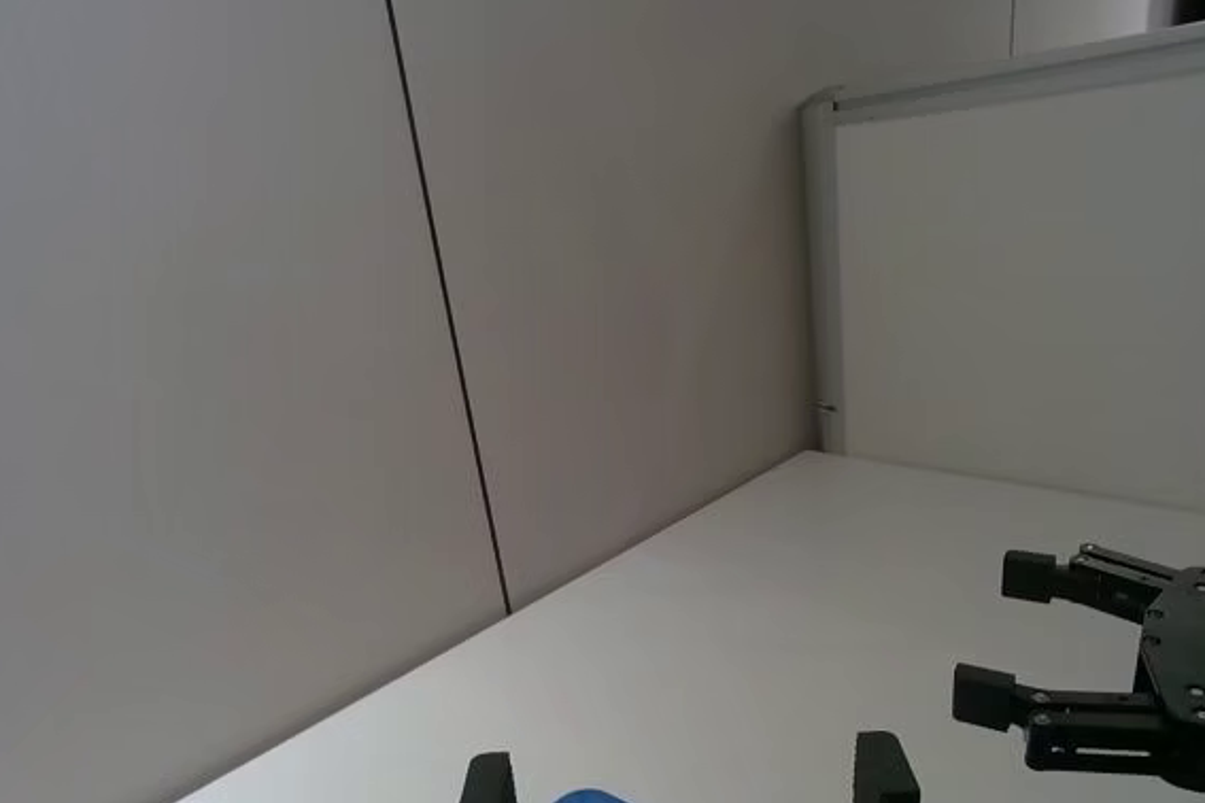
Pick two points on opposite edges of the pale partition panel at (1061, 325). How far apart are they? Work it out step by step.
Real size: about 34.9 cm
Endpoints: (1061, 56), (1061, 487)
Apparent size = 487 - 56 = 431 px
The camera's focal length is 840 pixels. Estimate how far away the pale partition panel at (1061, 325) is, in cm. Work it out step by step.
Depth = focal length * real size / apparent size = 840 * 34.9 / 431 = 68.0 cm
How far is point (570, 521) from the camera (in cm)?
67.5
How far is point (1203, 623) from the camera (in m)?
0.262
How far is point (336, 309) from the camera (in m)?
0.498
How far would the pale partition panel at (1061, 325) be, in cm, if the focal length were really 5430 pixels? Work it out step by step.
Depth = focal length * real size / apparent size = 5430 * 34.9 / 431 = 439.7 cm
